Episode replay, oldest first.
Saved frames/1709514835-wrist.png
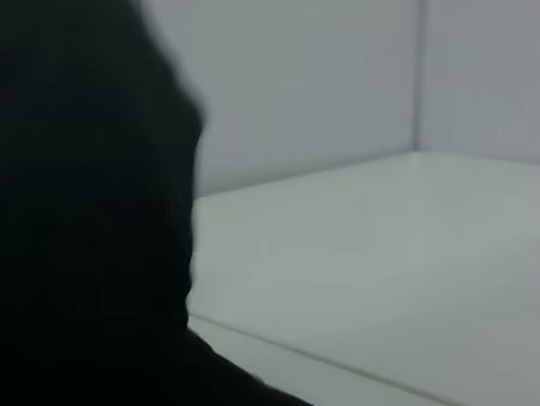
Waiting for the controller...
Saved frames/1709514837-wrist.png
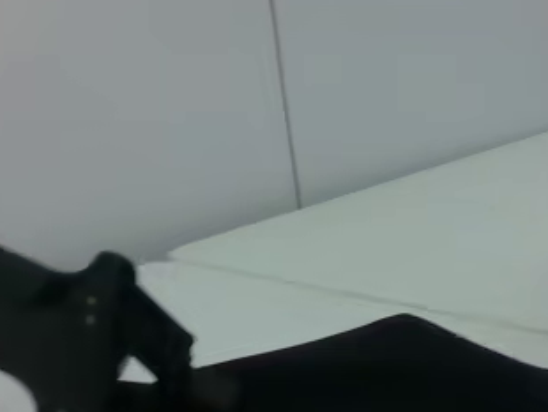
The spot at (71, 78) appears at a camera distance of 86 centimetres.
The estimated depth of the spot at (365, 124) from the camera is 104 centimetres.
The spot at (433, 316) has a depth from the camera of 63 centimetres.
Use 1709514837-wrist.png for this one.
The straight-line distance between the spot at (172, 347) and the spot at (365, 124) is 61 centimetres.
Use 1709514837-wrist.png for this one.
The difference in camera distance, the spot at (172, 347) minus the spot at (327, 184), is -56 centimetres.
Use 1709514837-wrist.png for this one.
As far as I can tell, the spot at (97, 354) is 42 centimetres from the camera.
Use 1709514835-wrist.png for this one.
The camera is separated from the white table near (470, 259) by 80 centimetres.
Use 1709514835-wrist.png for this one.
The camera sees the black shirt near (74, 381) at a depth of 46 centimetres.
